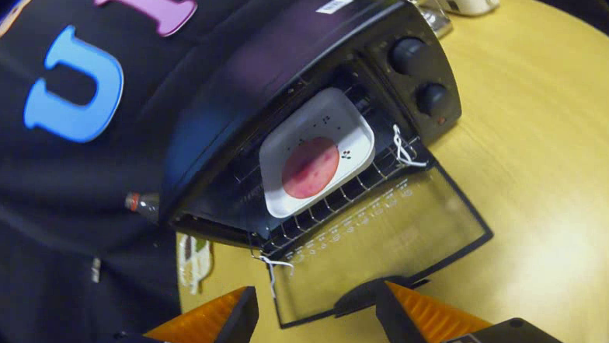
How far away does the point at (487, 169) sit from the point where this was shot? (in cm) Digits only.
23.1
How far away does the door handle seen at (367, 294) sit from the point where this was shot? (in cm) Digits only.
25.0
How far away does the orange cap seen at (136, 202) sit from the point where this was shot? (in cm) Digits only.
39.0
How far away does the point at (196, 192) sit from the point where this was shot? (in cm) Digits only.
23.0
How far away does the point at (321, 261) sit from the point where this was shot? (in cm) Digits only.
31.1
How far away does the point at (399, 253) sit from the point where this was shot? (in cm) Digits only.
25.4
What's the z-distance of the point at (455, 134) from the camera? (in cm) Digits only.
27.6
